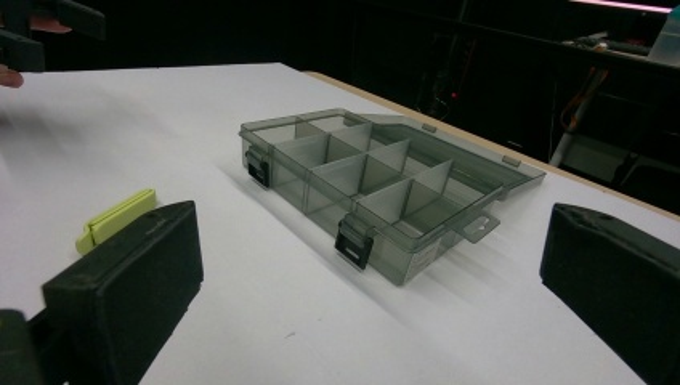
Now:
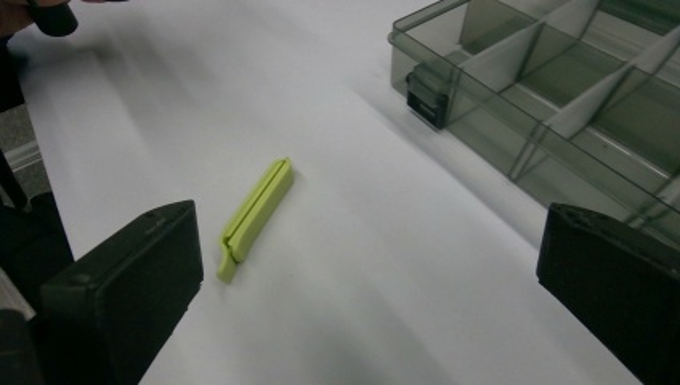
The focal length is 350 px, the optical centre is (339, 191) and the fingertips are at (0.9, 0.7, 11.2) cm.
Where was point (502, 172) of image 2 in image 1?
[300, 210]
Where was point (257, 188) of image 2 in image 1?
[123, 199]
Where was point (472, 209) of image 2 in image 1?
[275, 228]
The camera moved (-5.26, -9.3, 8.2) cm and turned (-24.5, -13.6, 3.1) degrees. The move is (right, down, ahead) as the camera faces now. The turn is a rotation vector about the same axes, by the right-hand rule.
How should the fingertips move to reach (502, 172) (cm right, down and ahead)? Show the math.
Same point in image 1: (300, 210)
Lens distortion: small
With the camera's turn undone = (300, 210) rotated by (24.5, 13.6, -3.1) degrees = (382, 53)
Shift in x = 382 - 502 = -120 px
Pixels from centre = 382 - 339 = 43 px
Depth = (focal length * move right - pixels from centre * move ahead) / shift = (350 * (-5.26) - 43 * 8.2) / (-120) = (-1841 - 352.6) / (-120) = -2193.6 / (-120) = 18.3 cm
Right of the camera = (x - centre x) * depth / focal length = (502 - 339) * 18.3 / 350 = 8.5 cm
Down from the camera = (y - centre y) * depth / focal length = (172 - 191) * 18.3 / 350 = -1.0 cm
From the fingertips = (right, down, depth) - fingertips = (8.5, -1.0, 18.3) - (0.9, 0.7, 11.2) = (7.6, -1.7, 7.1) cm
Between the fingers? no
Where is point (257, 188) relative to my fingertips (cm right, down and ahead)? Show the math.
Same point in image 1: (123, 199)
Lens distortion: small
With the camera's turn undone = (123, 199) rotated by (24.5, 13.6, -3.1) degrees = (211, 58)
Shift in y = 58 - 188 = -130 px
Pixels from centre = 58 - 191 = -133 px
Depth = (focal length * move down - pixels from centre * move ahead) / shift = (350 * (-9.3) - (-133) * 8.2) / (-130) = (-3255 - (-1090.6)) / (-130) = -2164.4 / (-130) = 16.6 cm
Right of the camera = (x - centre x) * depth / focal length = (257 - 339) * 16.6 / 350 = -3.9 cm
Down from the camera = (y - centre y) * depth / focal length = (188 - 191) * 16.6 / 350 = -0.1 cm
From the fingertips = (right, down, depth) - fingertips = (-3.9, -0.1, 16.6) - (0.9, 0.7, 11.2) = (-4.8, -0.8, 5.4) cm
Between the fingers? no
